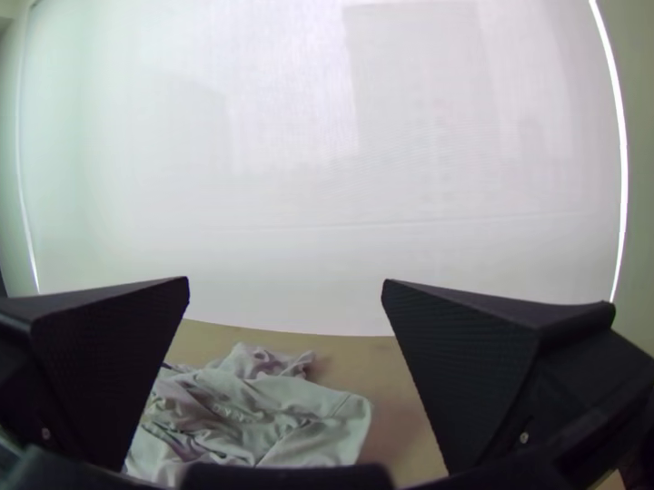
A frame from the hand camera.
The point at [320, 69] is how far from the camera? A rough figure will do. The camera is 51 cm from the point at [320, 69].
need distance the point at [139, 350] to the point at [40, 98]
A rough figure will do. Looks like 121 cm.
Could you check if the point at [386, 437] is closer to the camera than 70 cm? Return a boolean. True
